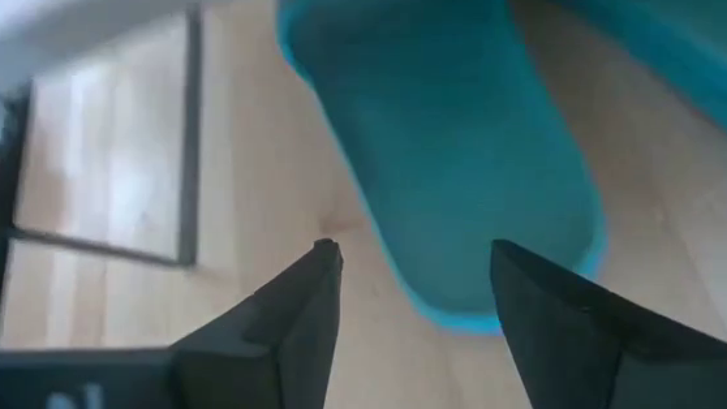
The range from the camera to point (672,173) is 0.156 m.
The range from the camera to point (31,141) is 0.332 m.
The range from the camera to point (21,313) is 0.273 m.
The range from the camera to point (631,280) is 0.151 m.
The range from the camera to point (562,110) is 0.181 m.
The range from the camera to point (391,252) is 0.190 m.
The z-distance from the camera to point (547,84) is 0.187 m.
